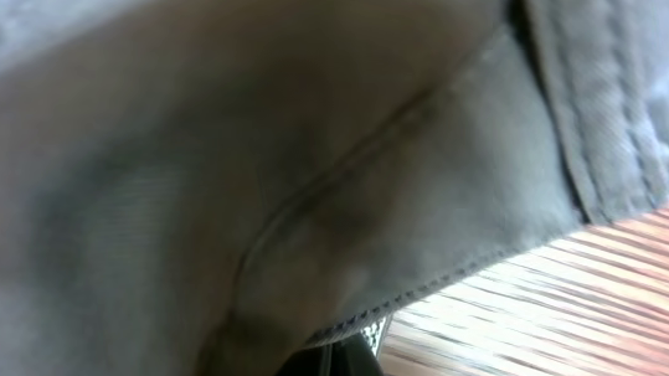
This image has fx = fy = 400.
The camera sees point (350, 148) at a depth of 4.5 inches.
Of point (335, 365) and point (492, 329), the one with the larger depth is point (492, 329).
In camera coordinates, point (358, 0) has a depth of 4.7 inches.
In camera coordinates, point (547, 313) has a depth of 4.3 inches.
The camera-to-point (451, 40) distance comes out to 4.6 inches.
